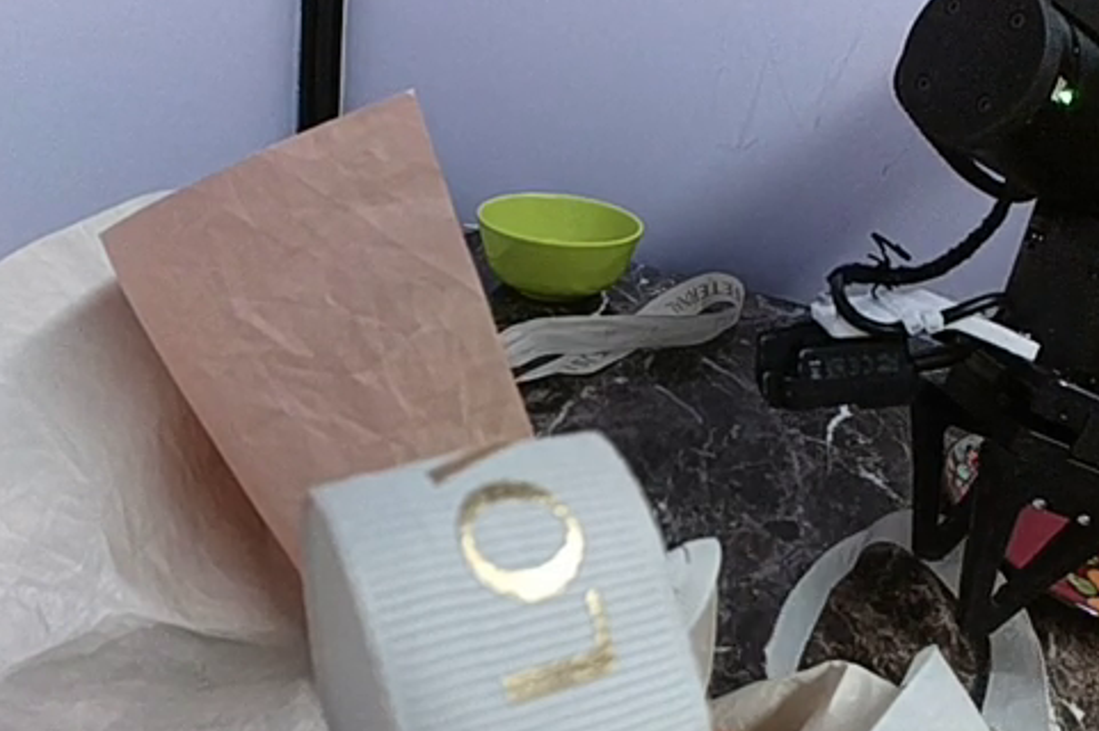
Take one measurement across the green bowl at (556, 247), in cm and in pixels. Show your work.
True size ≈ 9.8 cm
Opposite edges: (485, 246), (636, 246)
Size in pixels = 636 - 485 = 151 px
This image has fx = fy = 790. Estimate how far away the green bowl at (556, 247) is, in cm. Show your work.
Depth = focal length × true size / size in pixels = 790 × 9.8 / 151 = 51.3 cm
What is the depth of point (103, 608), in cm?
12.4
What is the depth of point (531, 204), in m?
0.552
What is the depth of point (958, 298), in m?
0.606
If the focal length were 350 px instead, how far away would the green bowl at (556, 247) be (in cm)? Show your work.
Depth = focal length × true size / size in pixels = 350 × 9.8 / 151 = 22.7 cm
